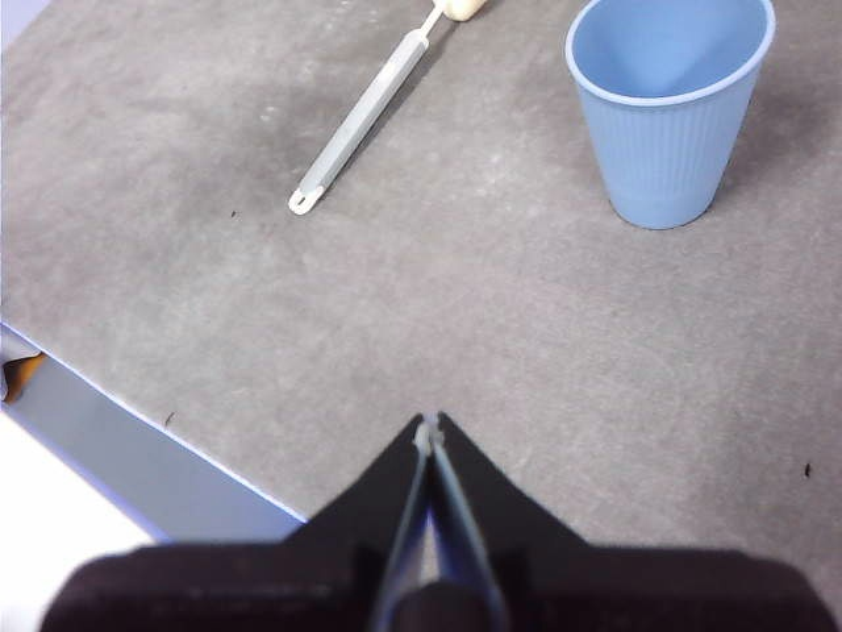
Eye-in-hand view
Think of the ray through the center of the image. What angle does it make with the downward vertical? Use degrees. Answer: 33
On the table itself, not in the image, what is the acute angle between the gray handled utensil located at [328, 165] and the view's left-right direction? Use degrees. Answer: 52
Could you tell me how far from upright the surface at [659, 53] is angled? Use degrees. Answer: 8
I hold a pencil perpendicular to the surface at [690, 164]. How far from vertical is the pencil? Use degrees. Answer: 85
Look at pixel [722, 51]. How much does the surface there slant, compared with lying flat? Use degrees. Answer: 80
